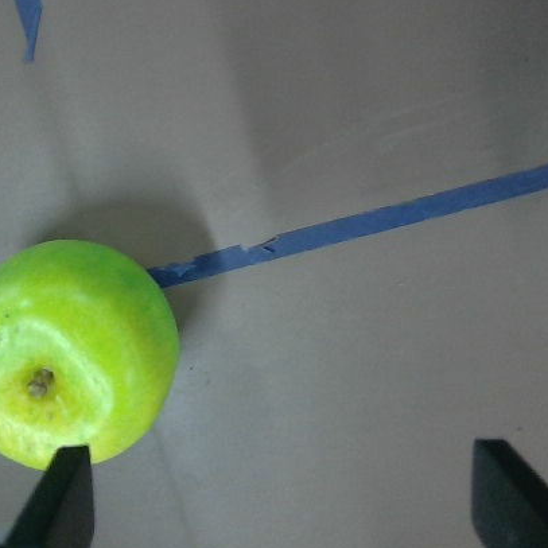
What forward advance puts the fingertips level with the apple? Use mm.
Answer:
51 mm.
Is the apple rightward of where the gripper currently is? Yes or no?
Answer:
No.
